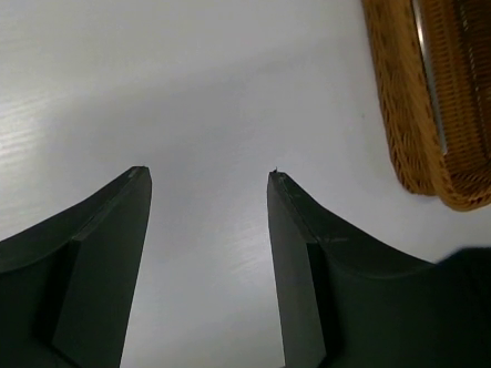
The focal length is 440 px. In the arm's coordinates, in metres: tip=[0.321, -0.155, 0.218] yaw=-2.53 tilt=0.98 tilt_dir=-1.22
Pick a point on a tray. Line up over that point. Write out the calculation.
Tray: at (389, 60)
Where the gripper would land: (121, 164)
Offset right in the image ≈ 0.236 m
Offset up in the image ≈ 0.096 m
Image right, in the arm's axes = (cos(yaw), sin(yaw)) = (cos(-2.53), sin(-2.53)) = (-0.819, -0.574)
Image up, in the arm's axes = (-sin(yaw), cos(yaw)) = (0.574, -0.819)
Move = offset right × image right + offset up × image up = 0.236 × (-0.819, -0.574) + 0.096 × (0.574, -0.819) = (-0.138, -0.214) m
Goal = tip + move = (0.321, -0.155) + (-0.138, -0.214) = (0.183, -0.369) m
Length of the move = √((-0.138)² + (-0.214)²) = 0.255 m
Lined up already (within 0.02 m)? 0.255 ≥ 0.02, so no
